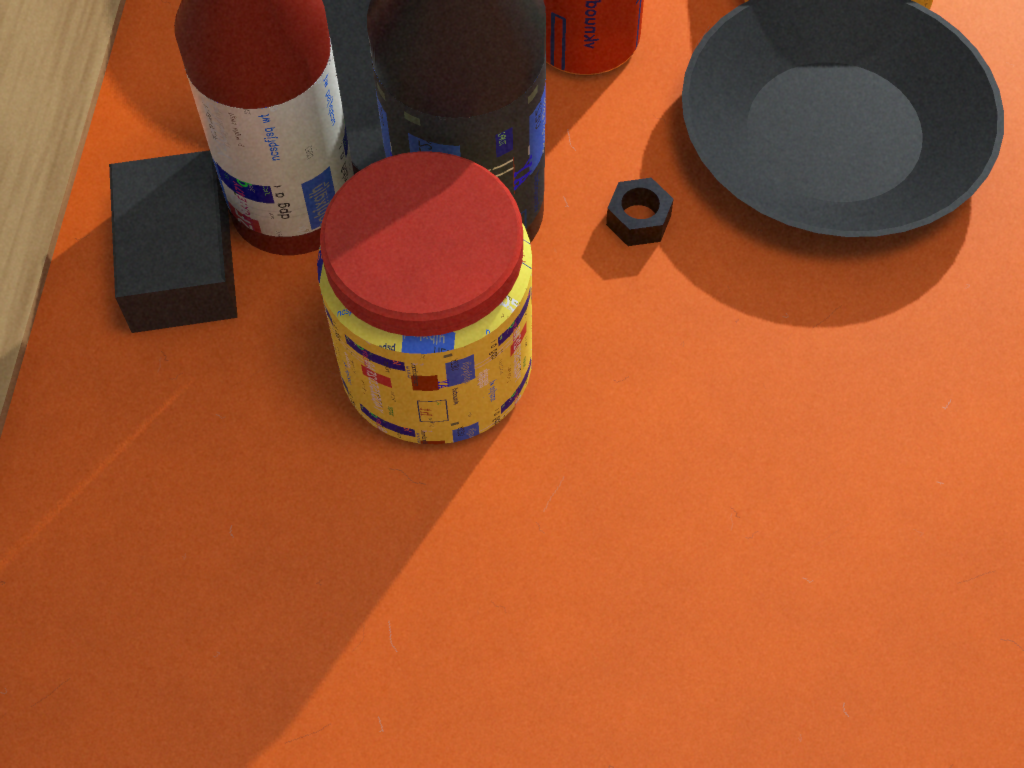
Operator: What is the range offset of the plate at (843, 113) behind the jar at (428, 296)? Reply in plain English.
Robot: Behind the jar at (428, 296), at a greater camera distance, sits the plate at (843, 113), by 6.2 inches.
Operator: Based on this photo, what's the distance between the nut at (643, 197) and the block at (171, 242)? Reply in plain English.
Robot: The distance separating the nut at (643, 197) and the block at (171, 242) is roughly 8.1 inches.
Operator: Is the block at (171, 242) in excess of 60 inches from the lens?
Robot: Nope.
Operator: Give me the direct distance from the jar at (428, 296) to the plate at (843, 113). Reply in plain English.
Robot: The segment joining the jar at (428, 296) and the plate at (843, 113) has a length of 10.2 inches.
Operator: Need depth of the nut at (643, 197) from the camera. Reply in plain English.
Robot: The depth of the nut at (643, 197) is 26.6 inches.
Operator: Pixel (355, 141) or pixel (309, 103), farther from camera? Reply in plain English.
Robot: Given pixel (355, 141) and pixel (309, 103), the farther one from the lens is pixel (355, 141).
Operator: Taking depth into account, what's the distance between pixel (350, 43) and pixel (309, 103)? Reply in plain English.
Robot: distance from pixel (350, 43) to pixel (309, 103) is roughly 5.4 inches
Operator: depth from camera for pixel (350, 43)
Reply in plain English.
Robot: Along the camera's viewing axis, pixel (350, 43) is 28.2 inches out.
